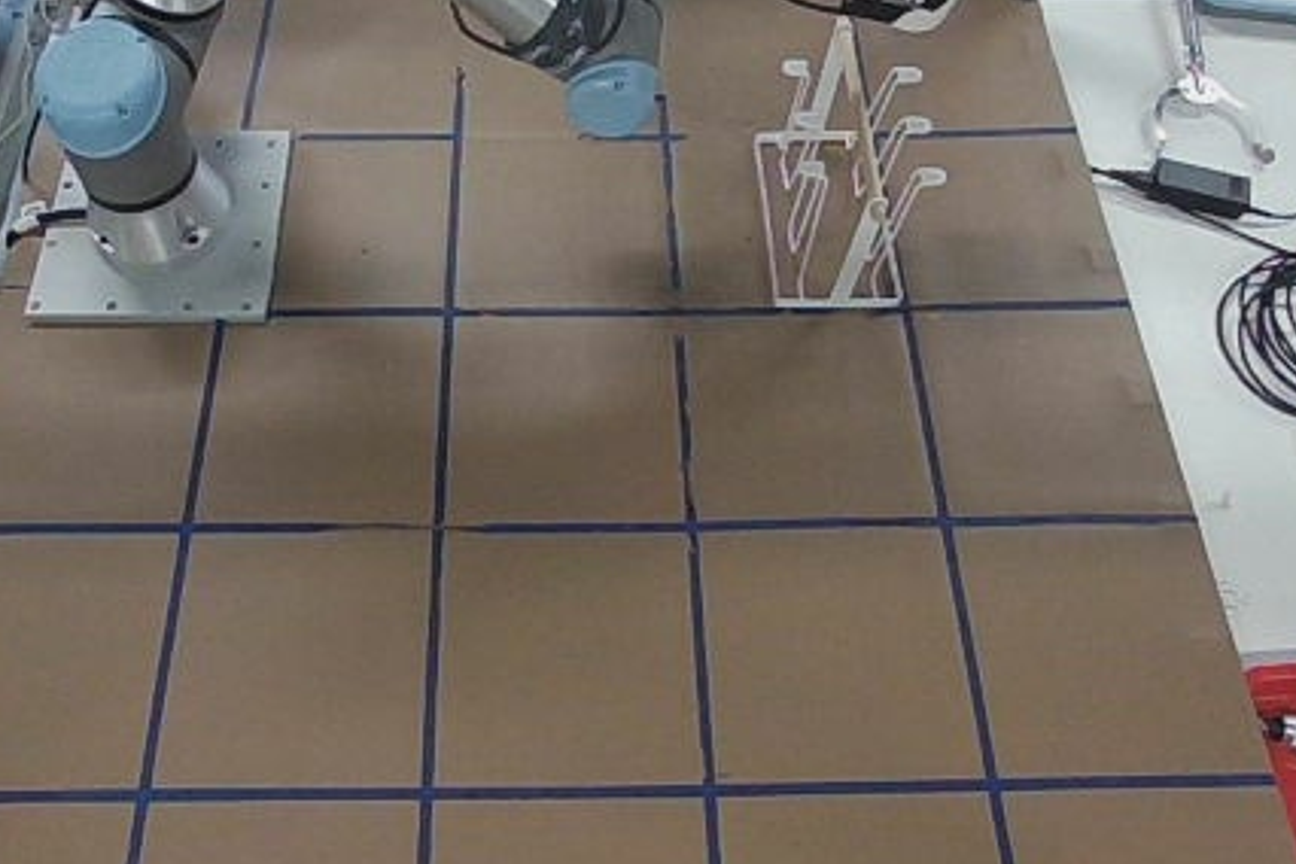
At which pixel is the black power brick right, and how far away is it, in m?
(1206, 187), 1.322 m
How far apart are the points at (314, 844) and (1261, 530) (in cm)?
95.9
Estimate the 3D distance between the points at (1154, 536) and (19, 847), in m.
1.037
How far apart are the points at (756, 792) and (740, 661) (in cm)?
11.1
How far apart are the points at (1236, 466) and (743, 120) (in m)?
0.641
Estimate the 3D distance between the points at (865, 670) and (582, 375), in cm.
38.9
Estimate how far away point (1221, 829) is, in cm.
92.2
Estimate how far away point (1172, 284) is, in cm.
128.2
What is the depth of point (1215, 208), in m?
1.323
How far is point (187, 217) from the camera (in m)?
1.164
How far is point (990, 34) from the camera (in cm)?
137.0
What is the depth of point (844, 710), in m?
0.976
